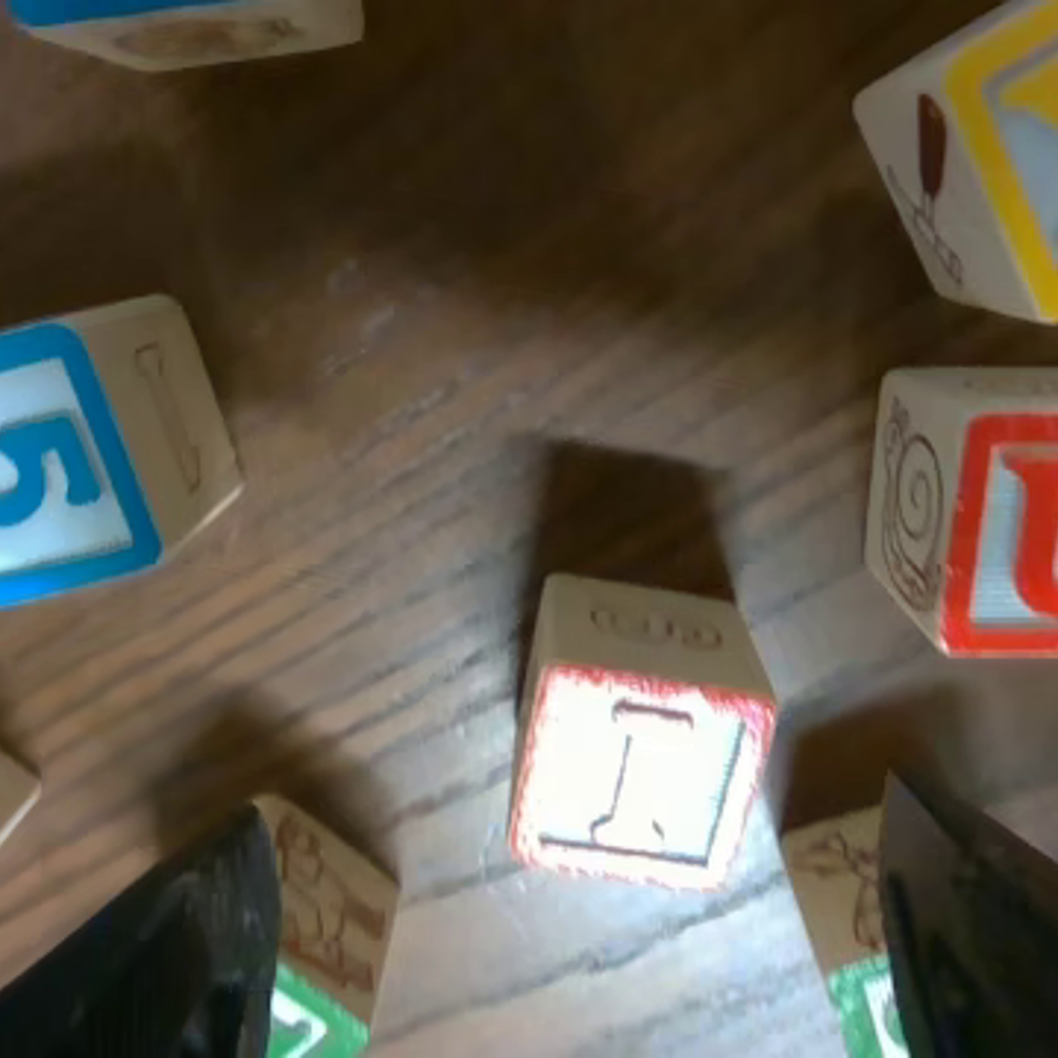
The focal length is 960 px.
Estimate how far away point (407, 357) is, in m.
0.134
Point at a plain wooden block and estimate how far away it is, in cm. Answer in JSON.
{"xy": [648, 709], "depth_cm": 11.7}
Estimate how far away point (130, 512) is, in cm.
11.0
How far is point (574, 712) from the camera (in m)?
0.117
